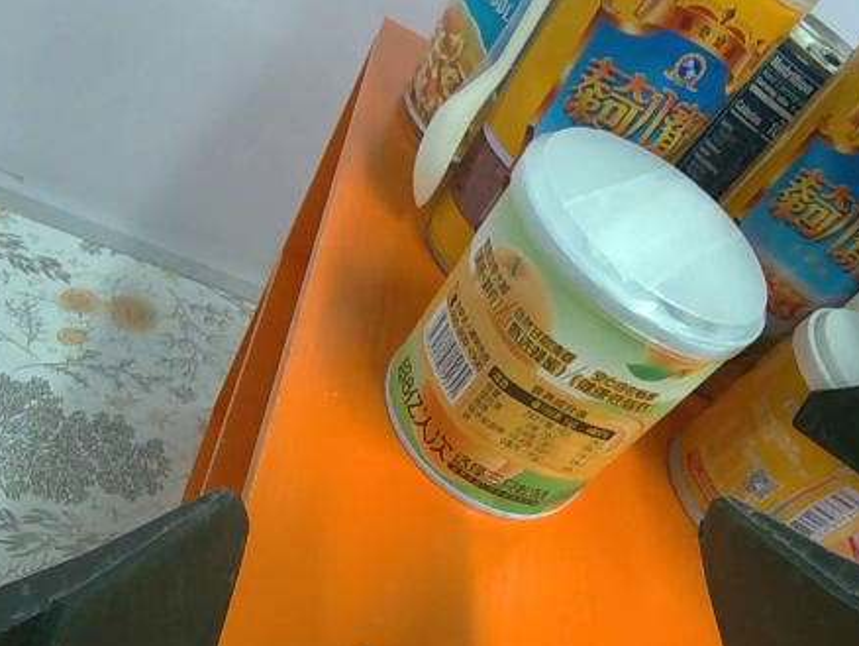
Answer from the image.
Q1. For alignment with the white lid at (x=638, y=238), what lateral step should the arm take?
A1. Right 0.040 m

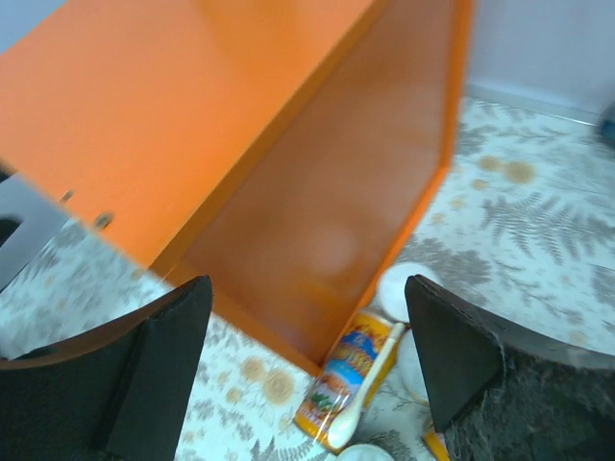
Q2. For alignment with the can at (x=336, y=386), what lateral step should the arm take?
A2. Right 0.026 m

